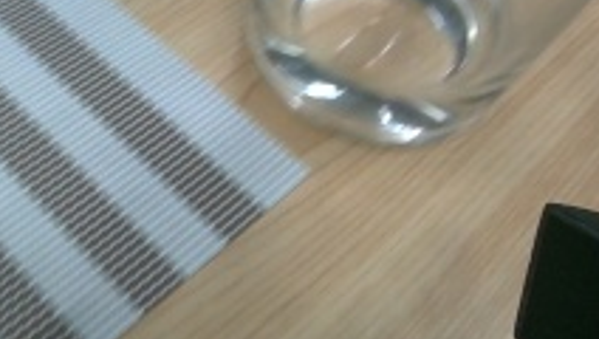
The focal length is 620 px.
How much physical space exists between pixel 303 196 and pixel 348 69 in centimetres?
3.1

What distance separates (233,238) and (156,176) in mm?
21

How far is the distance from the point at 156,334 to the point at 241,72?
0.07 meters

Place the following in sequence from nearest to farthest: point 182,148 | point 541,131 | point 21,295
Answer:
point 21,295, point 182,148, point 541,131

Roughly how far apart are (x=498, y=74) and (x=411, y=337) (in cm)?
6.1

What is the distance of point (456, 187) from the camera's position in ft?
0.47

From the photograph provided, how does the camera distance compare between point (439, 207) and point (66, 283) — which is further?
point (439, 207)

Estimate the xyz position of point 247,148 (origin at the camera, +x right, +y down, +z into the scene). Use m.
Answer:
(-0.012, -0.005, 0.137)

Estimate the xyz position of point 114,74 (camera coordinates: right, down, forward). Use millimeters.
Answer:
(-43, -22, 139)

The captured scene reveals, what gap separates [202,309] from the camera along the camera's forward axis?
11.5 cm

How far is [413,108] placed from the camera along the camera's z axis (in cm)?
14.3

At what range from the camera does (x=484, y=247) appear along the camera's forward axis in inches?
5.42

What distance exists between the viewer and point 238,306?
117mm

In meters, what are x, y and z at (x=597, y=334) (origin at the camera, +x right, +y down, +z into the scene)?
(0.037, 0.021, 0.084)

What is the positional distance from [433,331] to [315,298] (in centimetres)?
2.4

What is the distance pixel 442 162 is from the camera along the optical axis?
0.15 m

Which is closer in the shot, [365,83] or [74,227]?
[74,227]

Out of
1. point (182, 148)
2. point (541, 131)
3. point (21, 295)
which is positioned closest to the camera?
point (21, 295)

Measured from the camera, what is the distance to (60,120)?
5.07 inches

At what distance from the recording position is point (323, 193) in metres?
0.14

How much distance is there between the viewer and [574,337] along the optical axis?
88 mm

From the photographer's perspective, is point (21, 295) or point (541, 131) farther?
point (541, 131)

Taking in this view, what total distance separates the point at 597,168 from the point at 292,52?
76 millimetres
